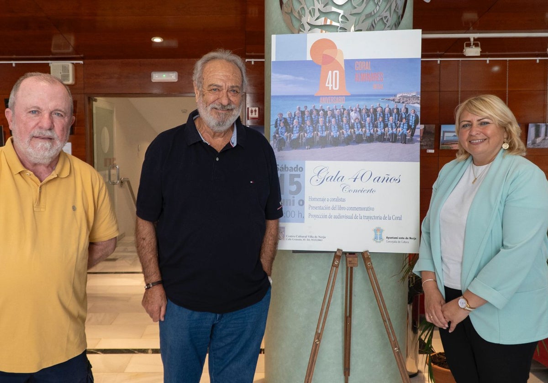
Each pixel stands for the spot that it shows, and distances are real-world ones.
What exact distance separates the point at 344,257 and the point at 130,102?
7334mm

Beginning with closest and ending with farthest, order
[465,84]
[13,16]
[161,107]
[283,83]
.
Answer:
[283,83] < [13,16] < [465,84] < [161,107]

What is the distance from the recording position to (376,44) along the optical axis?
206 centimetres

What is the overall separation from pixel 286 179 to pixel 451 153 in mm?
4736

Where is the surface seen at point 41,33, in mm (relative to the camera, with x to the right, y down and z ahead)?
(-2729, -1860, 5207)

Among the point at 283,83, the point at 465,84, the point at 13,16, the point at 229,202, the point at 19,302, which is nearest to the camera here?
the point at 19,302

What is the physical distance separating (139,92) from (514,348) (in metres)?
5.67

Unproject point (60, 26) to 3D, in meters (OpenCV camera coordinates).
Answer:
(-2.41, -1.87, 5.00)

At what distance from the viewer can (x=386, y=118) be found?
2088 mm

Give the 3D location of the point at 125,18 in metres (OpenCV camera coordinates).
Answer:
(-1.62, -1.89, 4.83)

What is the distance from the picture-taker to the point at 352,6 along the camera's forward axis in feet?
7.30

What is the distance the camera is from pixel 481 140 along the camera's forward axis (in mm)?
1769

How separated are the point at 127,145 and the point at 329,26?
7.06m

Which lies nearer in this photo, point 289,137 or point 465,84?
point 289,137

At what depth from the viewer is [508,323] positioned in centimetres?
168

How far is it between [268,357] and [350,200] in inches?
46.2

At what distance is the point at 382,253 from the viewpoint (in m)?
2.38

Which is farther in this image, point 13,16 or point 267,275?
point 13,16

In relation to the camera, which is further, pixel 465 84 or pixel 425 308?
pixel 465 84

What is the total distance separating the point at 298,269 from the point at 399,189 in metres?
0.72

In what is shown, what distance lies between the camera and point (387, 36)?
6.71ft

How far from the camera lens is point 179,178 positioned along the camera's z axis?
5.81ft

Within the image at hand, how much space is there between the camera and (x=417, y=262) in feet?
6.48
